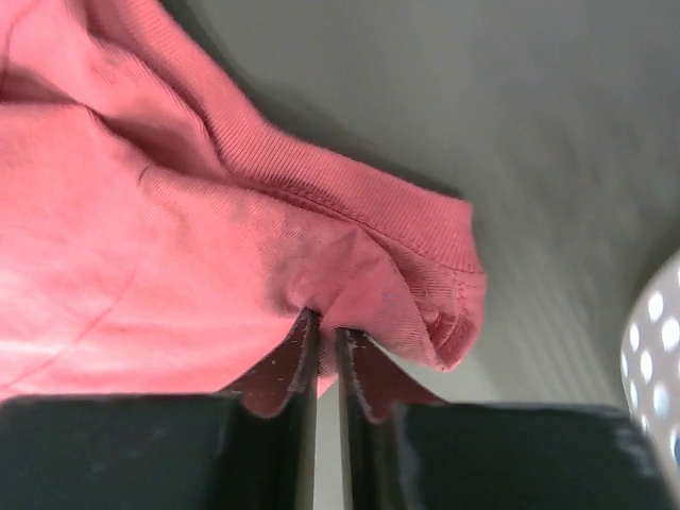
Input: The point at (355, 183): less than 200 millimeters from camera?
Output: yep
Input: How far is the point at (215, 291) from me, looking through this camera, in mm?
Output: around 143 millimeters
Input: For this image, determine the depth of the point at (649, 38). (in mm)
Output: around 93 millimeters
Input: distance camera the point at (515, 170)
(in mm)
Output: around 113 millimeters
Input: What's the range from the camera to the point at (544, 56), in mm?
Output: around 98 millimeters
Input: Compare the depth of the point at (9, 291) and the point at (389, 54); which is closer to the camera?
Output: the point at (389, 54)
Input: what is distance between the point at (9, 291) and the point at (389, 54)
(in mm)
Output: around 167 millimeters
Input: How distant is the point at (649, 38) from the point at (215, 291), in mm?
Output: around 138 millimeters
